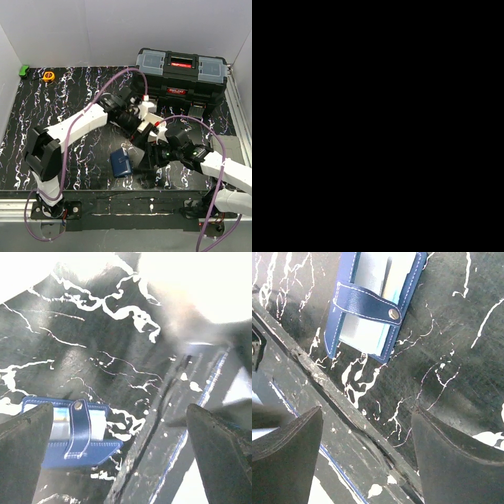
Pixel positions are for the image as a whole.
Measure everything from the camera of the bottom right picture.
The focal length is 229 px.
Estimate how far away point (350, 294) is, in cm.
17.1
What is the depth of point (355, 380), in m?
0.260
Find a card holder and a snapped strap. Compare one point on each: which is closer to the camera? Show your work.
Card holder: at (369, 330), depth ≈ 22.1 cm
Snapped strap: at (367, 303), depth ≈ 17.1 cm
Depths: 17.1 < 22.1
Closer: snapped strap
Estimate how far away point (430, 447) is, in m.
0.107
